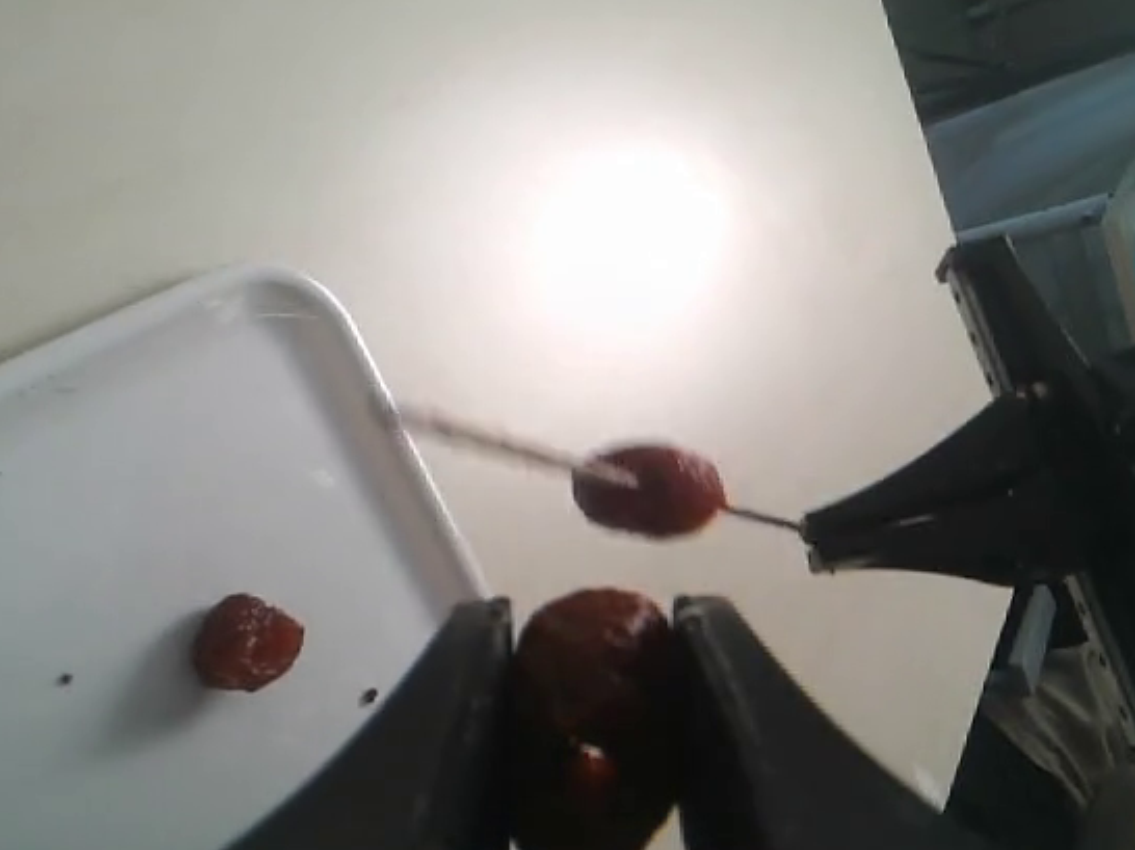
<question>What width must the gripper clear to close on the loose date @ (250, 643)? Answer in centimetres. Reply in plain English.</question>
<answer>Width-wise, the loose date @ (250, 643) comes in at 2.4 cm.</answer>
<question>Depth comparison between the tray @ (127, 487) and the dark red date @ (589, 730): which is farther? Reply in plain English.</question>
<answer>Checking the tray @ (127, 487) against the dark red date @ (589, 730), the farther from the camera turns out to be the tray.</answer>
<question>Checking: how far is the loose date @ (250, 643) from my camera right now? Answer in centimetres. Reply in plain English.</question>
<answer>The estimated depth of the loose date @ (250, 643) from the camera is 25.4 cm.</answer>
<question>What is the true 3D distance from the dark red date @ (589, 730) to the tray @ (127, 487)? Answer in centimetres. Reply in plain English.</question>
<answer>A string stretched from the dark red date @ (589, 730) to the tray @ (127, 487) would measure 19.3 cm.</answer>
